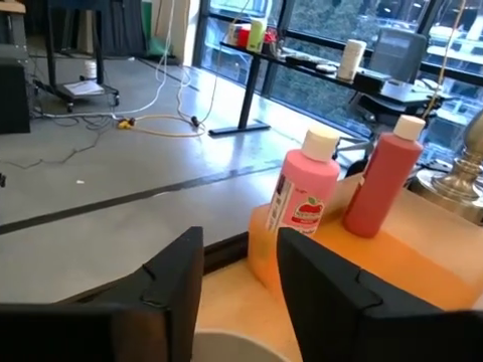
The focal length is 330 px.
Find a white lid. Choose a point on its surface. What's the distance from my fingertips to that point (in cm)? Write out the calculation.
Where the fingertips would meet: pixel (239, 241), depth ≈ 11.0 cm
White lid: pixel (321, 139), depth ≈ 27.2 cm
Forward = object depth − fingertip depth = 27.2 − 11.0 = 16.2 cm
Right of the fingertips ≈ 8.4 cm
Down from the fingertips ≈ -5.7 cm
Total distance = √(forward² + right² + down²) = √(16.2² + 8.4² + (-5.7)²) = 19.1 cm
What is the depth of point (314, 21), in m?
3.68
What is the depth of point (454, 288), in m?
0.38
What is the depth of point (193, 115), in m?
3.30
